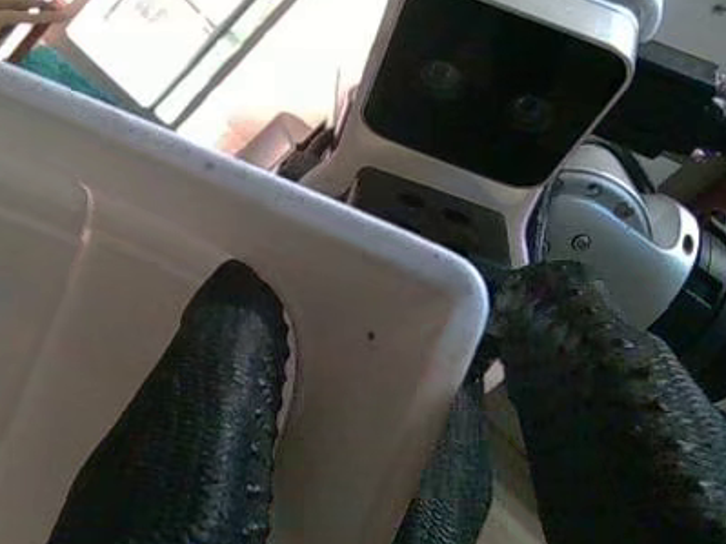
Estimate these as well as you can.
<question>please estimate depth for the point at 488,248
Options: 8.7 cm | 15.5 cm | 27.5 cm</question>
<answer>15.5 cm</answer>
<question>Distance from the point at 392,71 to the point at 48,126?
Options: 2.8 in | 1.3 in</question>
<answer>2.8 in</answer>
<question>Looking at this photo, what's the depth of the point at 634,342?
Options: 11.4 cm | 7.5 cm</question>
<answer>7.5 cm</answer>
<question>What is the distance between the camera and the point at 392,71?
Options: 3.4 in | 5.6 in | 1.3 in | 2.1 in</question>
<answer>5.6 in</answer>
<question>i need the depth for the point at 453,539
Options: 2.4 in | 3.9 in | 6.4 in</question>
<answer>3.9 in</answer>
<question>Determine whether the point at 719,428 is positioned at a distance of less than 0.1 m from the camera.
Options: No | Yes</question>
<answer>Yes</answer>
